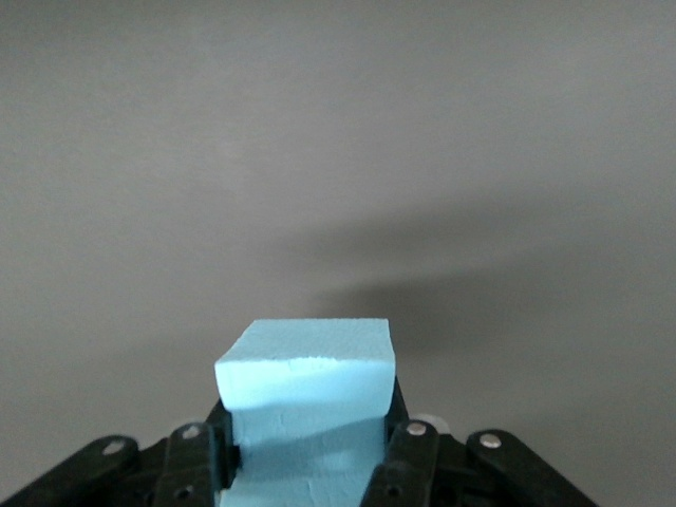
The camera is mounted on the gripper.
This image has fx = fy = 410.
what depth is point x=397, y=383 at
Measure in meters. 0.147 m
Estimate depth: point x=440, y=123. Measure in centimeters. 29.2 cm
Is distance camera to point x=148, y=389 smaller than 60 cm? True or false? true
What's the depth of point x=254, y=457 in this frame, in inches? 5.1 in
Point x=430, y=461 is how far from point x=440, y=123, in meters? 0.245 m
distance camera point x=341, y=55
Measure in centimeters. 28.0 cm
